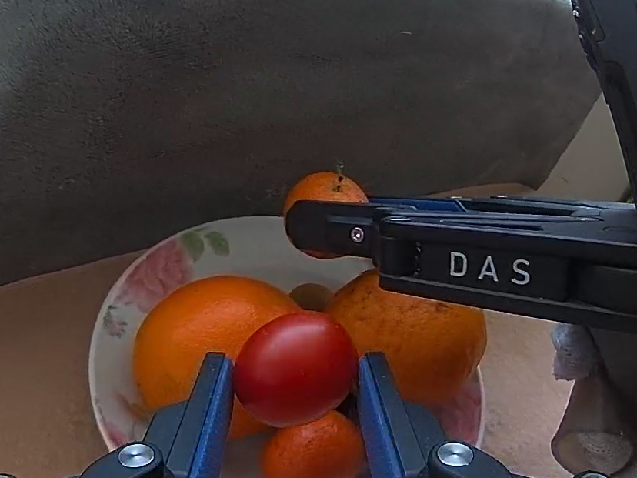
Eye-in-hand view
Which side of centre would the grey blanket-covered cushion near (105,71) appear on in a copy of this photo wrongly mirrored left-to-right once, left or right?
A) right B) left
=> A
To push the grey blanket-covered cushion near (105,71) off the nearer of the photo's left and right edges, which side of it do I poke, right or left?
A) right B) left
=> A
